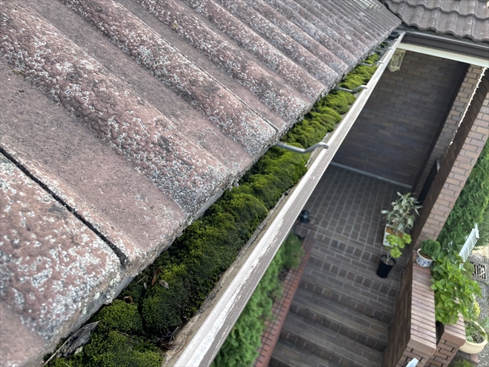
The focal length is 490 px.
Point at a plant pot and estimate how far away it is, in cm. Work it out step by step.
Position in the image: (473, 345)
Edge pixels: (464, 352), (483, 329)
Size in pixels = √((483 - 464)² + (352 - 329)²) = 30 px
Real size ≈ 30.1 cm
Depth = focal length × real size / size in pixels = 490 × 30.1 / 30 = 491.6 cm
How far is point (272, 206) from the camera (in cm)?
250.7
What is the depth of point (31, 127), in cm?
206.7
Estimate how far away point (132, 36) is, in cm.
237.6
